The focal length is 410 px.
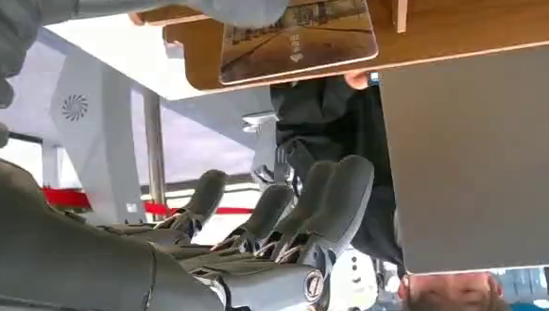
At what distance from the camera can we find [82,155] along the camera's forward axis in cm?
137.5

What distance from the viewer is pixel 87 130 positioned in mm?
1389

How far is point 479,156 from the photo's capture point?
12.21 inches

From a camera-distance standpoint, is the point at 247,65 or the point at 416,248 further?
the point at 416,248

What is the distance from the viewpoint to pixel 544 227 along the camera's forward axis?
28.4 cm

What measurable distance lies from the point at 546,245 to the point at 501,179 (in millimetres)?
55

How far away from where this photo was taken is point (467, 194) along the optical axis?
30.3 centimetres

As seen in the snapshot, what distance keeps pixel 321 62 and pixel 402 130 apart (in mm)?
212

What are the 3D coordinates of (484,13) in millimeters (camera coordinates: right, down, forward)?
(89, -60, 172)

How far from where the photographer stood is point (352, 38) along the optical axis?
0.462 ft

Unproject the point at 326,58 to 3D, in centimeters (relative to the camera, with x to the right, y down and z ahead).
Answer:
(1.8, -3.3, 13.8)

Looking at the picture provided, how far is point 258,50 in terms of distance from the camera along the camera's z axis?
5.84 inches

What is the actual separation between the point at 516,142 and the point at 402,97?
93mm

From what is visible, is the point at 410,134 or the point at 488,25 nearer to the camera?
the point at 488,25

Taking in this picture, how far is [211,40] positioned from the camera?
18.8 centimetres

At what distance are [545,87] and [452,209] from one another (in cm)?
12.4

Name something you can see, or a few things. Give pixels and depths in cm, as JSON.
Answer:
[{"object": "card", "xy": [298, 39], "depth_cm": 14.7}]

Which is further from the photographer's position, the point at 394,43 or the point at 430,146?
the point at 430,146
